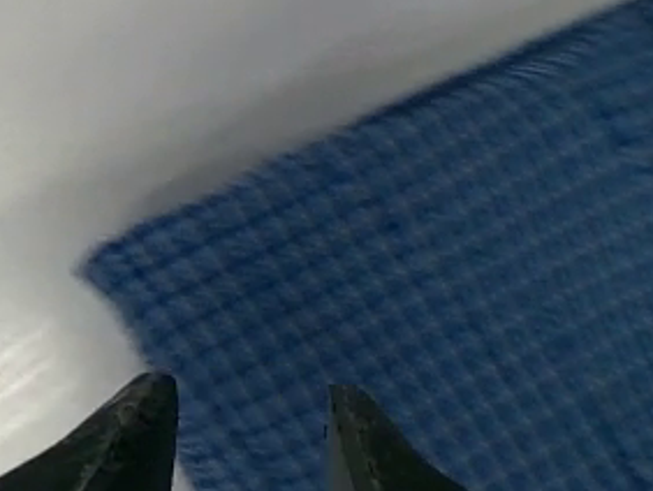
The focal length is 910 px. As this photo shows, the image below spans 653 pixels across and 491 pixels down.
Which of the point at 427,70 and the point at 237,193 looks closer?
the point at 237,193

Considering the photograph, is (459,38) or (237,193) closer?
(237,193)

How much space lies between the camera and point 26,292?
28.0 cm

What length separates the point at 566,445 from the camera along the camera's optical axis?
268 mm

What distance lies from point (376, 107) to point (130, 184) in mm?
83

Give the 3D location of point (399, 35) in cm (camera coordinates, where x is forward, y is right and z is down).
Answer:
(30.2, 2.3, -6.8)

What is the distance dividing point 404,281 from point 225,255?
0.052 metres

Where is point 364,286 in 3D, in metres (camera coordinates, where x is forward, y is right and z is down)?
(0.261, 0.011, 0.012)

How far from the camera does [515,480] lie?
0.265m

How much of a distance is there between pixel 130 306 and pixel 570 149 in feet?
0.447

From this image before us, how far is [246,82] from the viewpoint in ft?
0.958

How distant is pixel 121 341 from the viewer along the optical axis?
0.286 meters

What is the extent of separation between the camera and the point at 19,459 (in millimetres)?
281

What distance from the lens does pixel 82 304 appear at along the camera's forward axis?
0.930 ft

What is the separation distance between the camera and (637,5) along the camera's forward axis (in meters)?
0.290

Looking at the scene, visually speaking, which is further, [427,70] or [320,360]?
[427,70]

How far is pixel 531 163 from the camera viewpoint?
271mm

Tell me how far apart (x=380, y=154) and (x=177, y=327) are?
77 mm

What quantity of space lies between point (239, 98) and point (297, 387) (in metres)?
0.096

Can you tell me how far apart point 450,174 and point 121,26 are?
0.365 feet

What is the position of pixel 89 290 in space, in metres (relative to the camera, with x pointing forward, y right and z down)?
(0.284, -0.075, 0.014)
